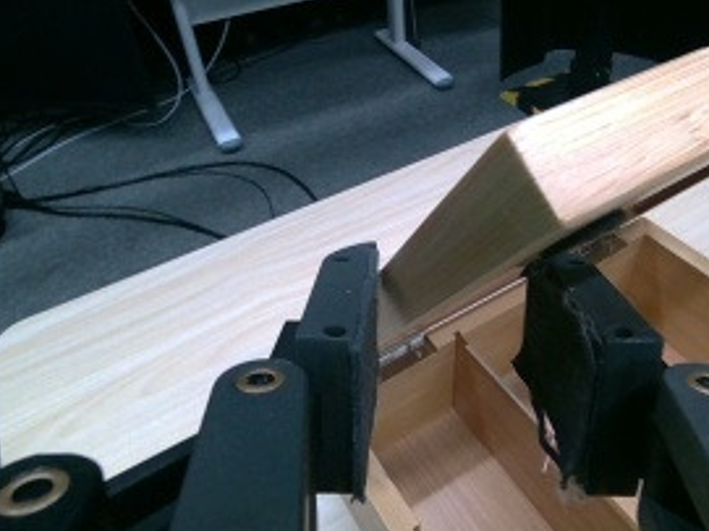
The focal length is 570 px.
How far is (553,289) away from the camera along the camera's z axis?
0.292 ft

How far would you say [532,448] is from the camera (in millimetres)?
268

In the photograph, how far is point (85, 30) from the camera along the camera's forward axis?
5.892ft

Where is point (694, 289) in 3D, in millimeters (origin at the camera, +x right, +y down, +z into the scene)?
(191, 13, 302)

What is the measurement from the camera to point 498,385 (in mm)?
270

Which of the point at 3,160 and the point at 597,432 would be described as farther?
the point at 3,160

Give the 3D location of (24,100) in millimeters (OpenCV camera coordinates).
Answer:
(-1080, -545, 1967)

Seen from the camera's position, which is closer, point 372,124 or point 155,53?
point 372,124

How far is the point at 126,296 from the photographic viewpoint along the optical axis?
440mm

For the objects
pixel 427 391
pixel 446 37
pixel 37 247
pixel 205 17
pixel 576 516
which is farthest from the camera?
pixel 446 37

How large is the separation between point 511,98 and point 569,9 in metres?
0.37

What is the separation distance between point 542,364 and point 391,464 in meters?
0.24

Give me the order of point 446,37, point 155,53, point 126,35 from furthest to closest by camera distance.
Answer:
1. point 446,37
2. point 155,53
3. point 126,35

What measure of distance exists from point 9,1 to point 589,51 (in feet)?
5.53

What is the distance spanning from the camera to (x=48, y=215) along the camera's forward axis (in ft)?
5.42

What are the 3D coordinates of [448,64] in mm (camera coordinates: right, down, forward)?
(368, -780, 2170)

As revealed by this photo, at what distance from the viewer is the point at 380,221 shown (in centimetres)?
47.6

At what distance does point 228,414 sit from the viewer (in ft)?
0.21

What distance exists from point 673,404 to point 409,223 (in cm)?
41.0

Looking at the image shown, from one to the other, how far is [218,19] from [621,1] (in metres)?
1.44

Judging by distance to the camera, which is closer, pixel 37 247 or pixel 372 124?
pixel 37 247

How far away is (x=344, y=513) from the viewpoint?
0.990 ft
